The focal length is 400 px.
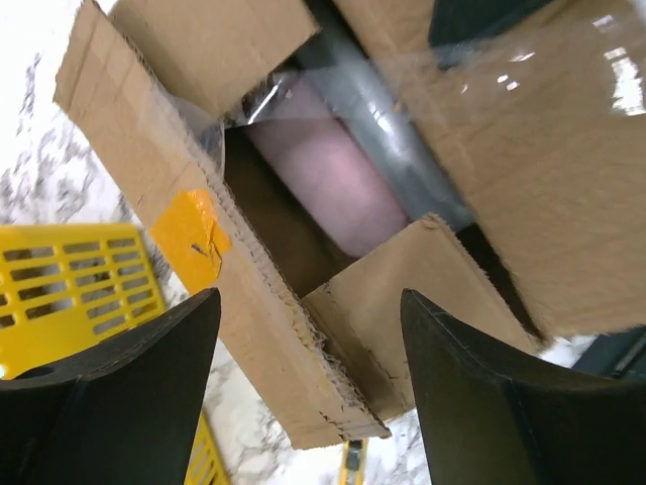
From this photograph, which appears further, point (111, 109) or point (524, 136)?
point (111, 109)

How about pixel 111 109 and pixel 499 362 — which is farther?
pixel 111 109

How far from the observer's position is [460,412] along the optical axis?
3.33 inches

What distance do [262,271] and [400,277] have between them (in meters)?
0.065

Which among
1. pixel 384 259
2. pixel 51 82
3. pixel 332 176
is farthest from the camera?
pixel 51 82

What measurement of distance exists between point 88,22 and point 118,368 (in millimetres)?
197

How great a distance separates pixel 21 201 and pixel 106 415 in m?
0.534

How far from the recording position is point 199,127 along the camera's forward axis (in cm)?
19.3

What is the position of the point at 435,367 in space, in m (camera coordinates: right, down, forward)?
(0.029, 0.031, 0.103)

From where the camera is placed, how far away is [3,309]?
272 millimetres

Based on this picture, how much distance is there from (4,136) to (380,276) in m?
0.521

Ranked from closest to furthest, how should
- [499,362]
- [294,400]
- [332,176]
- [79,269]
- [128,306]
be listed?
[499,362], [294,400], [332,176], [79,269], [128,306]

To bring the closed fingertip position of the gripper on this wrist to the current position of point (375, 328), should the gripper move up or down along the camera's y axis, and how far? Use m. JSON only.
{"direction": "down", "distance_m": 0.021}

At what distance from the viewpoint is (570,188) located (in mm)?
145

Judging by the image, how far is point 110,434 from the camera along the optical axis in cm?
7.5

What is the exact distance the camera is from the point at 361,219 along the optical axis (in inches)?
11.48

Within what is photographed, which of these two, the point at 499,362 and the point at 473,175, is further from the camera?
the point at 473,175

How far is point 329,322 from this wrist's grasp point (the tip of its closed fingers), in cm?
5.3

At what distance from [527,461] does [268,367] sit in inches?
6.46

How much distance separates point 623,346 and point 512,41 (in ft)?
1.001

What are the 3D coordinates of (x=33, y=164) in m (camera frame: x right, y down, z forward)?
(-0.347, -0.099, 0.465)

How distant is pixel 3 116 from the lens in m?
0.464

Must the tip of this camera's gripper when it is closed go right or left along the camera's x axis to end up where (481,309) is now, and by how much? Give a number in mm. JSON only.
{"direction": "right", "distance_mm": 73}

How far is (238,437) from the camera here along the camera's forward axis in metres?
0.456

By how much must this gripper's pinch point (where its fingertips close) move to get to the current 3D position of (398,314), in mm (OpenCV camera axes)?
(40, 13, 36)

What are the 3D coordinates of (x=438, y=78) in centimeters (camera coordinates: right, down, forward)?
(4.5, -6.8, 15.8)

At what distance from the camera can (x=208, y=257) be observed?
0.679 ft
